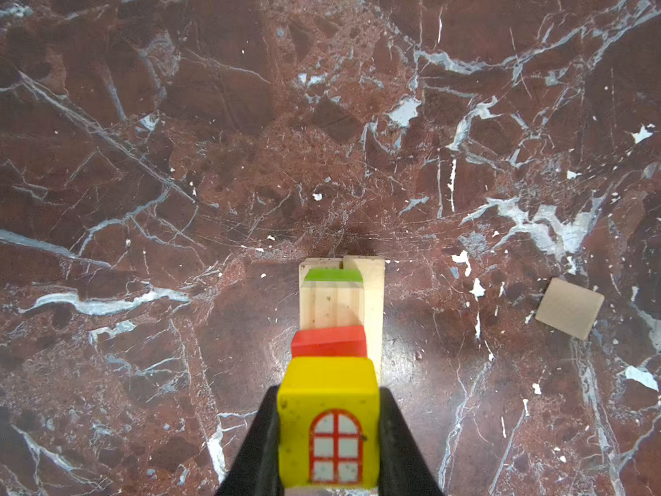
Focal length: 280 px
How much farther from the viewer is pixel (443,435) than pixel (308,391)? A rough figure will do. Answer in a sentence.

Along the optical axis, pixel (443,435) lies beyond pixel (308,391) by 0.13 m.

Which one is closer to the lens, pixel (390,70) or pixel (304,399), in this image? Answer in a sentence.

Of the two, pixel (390,70) and pixel (304,399), the one nearest the camera is pixel (304,399).

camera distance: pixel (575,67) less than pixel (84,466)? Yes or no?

Yes.

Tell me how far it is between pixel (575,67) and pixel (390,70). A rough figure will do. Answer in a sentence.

Measured in 3D, the distance from pixel (575,67) to pixel (390,70) is 0.12 m.

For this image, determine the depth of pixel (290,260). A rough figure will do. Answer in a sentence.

Relative to the camera, pixel (290,260) sits at a depth of 0.20 m.

